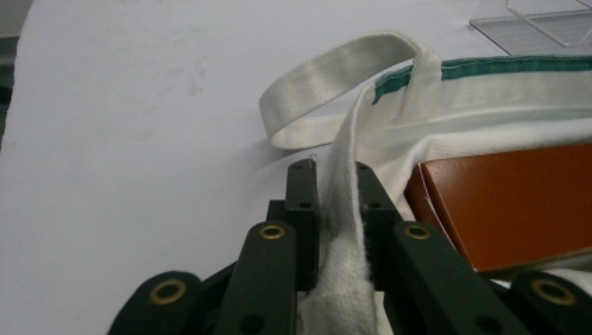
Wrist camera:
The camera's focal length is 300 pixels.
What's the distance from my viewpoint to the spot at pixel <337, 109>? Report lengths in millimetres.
Close to 239 mm.
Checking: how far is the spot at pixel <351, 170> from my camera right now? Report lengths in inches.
3 in from the camera.
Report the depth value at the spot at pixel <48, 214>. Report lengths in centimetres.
Maybe 16 cm.
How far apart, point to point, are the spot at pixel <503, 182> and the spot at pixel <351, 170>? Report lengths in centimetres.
About 7 cm.
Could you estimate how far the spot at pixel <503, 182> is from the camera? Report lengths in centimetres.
It's about 12 cm away.
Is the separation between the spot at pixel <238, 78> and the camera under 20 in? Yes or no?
Yes.
